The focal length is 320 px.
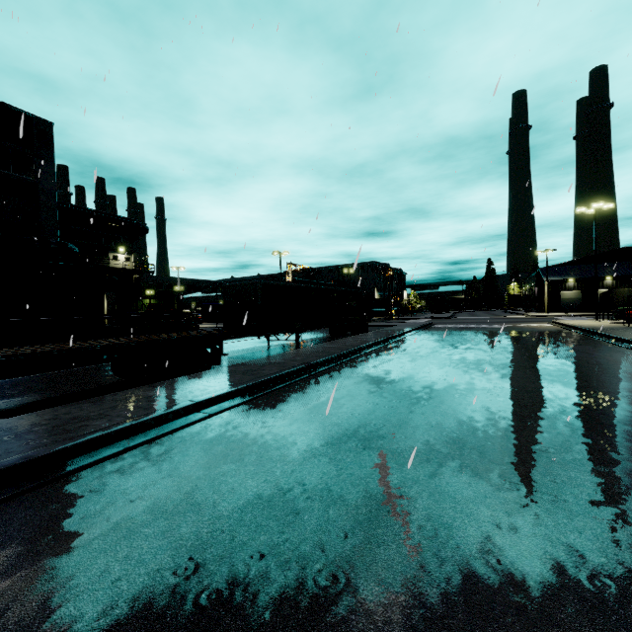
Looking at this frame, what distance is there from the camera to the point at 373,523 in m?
3.20

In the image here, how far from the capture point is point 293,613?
228 centimetres

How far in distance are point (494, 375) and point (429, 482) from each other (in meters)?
6.94

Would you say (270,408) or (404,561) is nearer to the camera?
(404,561)

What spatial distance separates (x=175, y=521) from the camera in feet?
11.0

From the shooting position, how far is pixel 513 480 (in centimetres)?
389

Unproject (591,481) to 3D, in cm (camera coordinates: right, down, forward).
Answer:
(331, 199, 381)

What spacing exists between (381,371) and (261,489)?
749 cm

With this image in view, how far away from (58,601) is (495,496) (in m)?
4.19

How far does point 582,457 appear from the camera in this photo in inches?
173

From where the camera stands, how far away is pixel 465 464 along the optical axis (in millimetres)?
4320

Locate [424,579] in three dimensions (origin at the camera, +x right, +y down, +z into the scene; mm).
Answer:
(865, 2106, 2529)

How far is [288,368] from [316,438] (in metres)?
5.13

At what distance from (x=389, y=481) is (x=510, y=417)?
3482 millimetres

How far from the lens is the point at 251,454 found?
486 centimetres

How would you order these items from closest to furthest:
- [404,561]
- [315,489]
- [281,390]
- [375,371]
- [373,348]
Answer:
[404,561] < [315,489] < [281,390] < [375,371] < [373,348]

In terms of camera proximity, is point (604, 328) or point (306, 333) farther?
point (306, 333)

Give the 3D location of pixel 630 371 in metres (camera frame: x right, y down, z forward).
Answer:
(9.39, 1.67, 9.44)

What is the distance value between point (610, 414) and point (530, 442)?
8.27 feet

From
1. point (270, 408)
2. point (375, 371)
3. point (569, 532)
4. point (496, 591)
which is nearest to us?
point (496, 591)

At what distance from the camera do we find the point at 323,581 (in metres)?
2.55

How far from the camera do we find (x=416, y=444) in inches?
197

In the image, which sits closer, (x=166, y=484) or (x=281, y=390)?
(x=166, y=484)
